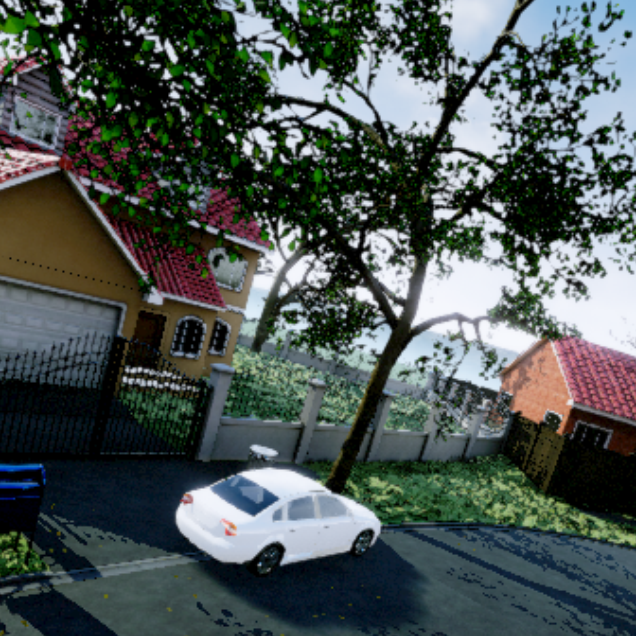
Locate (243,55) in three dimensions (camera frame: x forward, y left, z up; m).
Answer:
(5.39, 0.58, 2.04)

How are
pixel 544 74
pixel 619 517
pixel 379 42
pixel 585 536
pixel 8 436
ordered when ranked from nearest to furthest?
pixel 544 74 → pixel 8 436 → pixel 379 42 → pixel 585 536 → pixel 619 517

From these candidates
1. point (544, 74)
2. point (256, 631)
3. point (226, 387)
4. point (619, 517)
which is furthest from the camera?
point (619, 517)

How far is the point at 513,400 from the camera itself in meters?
36.1

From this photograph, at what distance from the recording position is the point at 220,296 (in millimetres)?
25198

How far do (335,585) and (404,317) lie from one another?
25.3 feet

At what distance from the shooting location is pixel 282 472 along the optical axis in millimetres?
11439

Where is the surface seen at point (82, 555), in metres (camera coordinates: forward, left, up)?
(8.99, 3.61, -3.68)

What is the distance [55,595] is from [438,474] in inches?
637

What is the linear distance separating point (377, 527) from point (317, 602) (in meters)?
3.08

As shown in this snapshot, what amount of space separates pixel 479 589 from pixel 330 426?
797 cm

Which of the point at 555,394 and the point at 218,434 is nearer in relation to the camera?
the point at 218,434

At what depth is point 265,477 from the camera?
428 inches

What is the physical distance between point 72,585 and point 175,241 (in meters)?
4.95

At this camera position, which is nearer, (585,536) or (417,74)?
(417,74)

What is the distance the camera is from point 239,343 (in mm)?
46574

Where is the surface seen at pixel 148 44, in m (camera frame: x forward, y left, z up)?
(5.60, 1.38, 2.19)

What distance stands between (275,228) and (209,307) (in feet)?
67.7

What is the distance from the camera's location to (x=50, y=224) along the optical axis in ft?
52.5

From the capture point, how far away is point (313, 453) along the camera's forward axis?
60.8ft

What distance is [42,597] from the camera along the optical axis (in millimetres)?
7651

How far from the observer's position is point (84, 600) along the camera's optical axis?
306 inches

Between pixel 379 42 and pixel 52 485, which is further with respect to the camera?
pixel 379 42
